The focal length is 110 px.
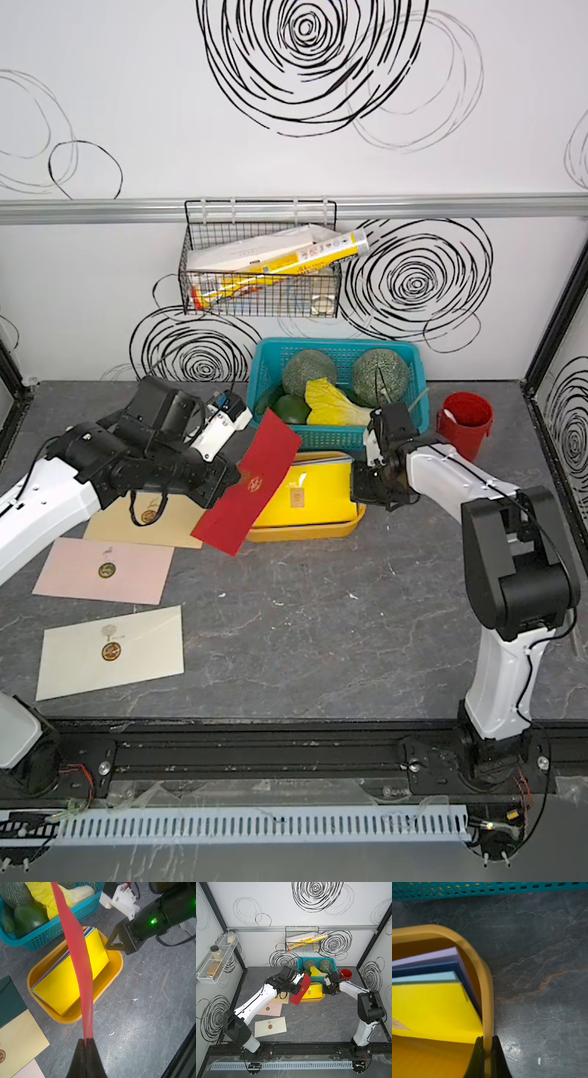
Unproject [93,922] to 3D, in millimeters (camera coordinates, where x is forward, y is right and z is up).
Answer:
(399, -17, 196)

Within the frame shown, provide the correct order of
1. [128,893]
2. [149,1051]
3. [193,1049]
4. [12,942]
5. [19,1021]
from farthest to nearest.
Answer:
[193,1049]
[149,1051]
[19,1021]
[128,893]
[12,942]

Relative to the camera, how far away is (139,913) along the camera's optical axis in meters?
0.225

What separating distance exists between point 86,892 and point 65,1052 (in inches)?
16.70

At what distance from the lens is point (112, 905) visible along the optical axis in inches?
9.95

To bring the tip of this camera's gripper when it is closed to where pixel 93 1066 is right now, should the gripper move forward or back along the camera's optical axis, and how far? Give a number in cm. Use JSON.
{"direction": "back", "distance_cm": 3.1}

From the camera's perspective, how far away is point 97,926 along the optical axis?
39.8 cm

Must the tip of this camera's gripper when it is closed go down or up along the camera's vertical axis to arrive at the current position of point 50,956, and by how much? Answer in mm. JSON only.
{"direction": "up", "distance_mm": 105}

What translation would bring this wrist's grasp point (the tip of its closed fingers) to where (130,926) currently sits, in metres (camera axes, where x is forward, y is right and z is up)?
(0.140, 0.076, 0.153)

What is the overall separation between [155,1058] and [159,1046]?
1.30 inches

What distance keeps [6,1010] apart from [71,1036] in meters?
0.186

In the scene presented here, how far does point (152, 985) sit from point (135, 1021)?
0.437ft

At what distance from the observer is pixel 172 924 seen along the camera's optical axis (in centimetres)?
20.3

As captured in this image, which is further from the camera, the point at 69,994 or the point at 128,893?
the point at 69,994

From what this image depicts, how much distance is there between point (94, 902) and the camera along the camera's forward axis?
0.321 m

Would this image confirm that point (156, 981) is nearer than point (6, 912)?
No

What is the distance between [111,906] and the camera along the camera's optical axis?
253 mm

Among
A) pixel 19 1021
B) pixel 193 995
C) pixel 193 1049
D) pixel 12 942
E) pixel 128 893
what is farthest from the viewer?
pixel 193 995

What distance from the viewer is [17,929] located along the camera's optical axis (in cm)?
25.3

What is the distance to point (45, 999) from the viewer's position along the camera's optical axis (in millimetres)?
257

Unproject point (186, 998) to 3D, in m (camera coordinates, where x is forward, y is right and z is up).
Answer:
(0.422, 0.306, -0.059)

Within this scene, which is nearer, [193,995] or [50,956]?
[50,956]

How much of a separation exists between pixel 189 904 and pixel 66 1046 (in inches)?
14.33

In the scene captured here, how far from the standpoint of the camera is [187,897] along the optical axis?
17.4 cm

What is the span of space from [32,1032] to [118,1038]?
239 mm

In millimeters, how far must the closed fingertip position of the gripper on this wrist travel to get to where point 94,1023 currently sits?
233

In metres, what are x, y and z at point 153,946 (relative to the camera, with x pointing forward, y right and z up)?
(0.440, 0.205, 0.117)
